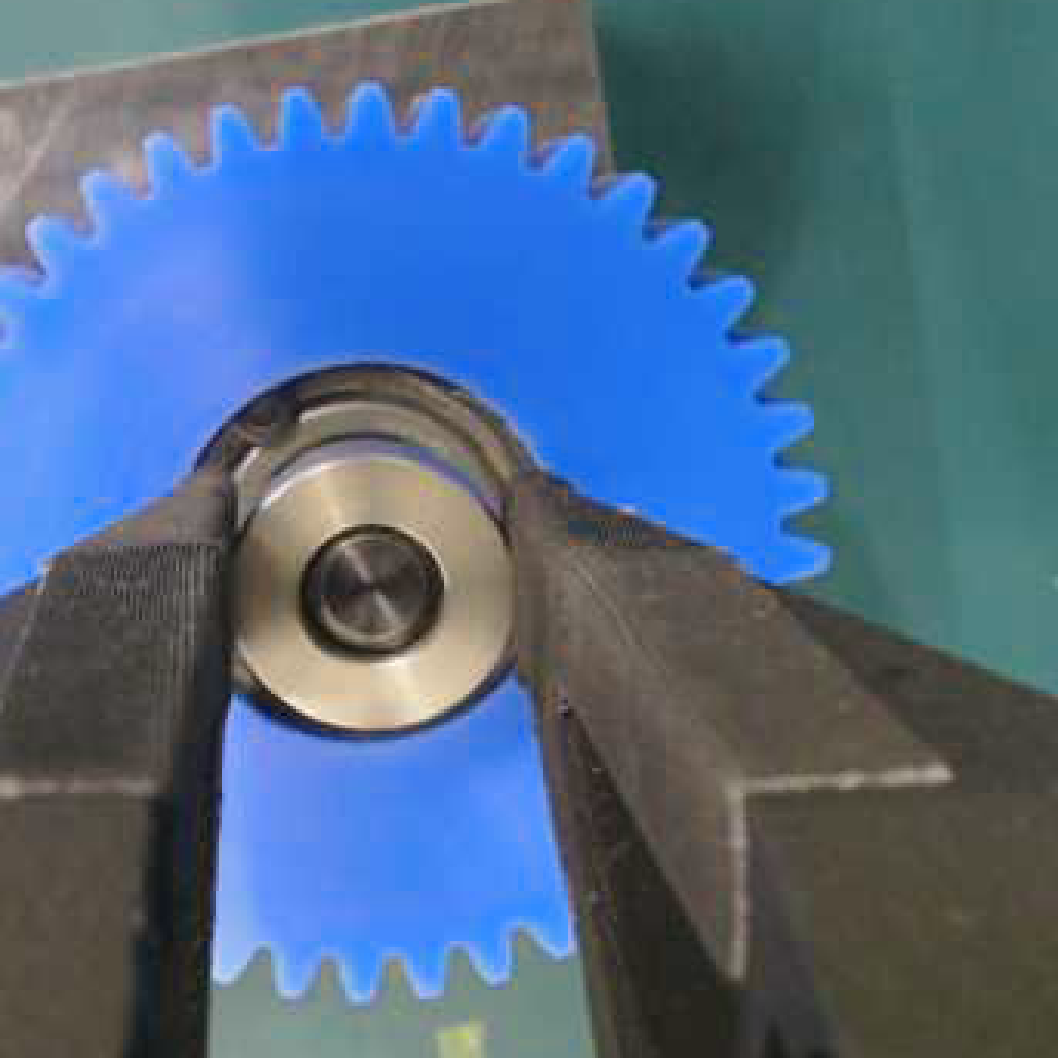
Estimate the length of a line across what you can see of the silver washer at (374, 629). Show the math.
Actual size ~ 2.2 cm
Opposite edges: (374, 445), (374, 732)
Size in pixels = 732 - 445 = 287 px
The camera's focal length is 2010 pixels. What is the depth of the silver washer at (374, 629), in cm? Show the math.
Distance = focal length * actual size / size in pixels = 2010 * 2.2 / 287 = 15.4 cm
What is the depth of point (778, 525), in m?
0.177
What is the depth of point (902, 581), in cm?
24.4
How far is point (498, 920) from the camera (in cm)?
18.2
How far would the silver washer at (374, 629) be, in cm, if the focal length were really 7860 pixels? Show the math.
Distance = focal length * actual size / size in pixels = 7860 * 2.2 / 287 = 60.3 cm
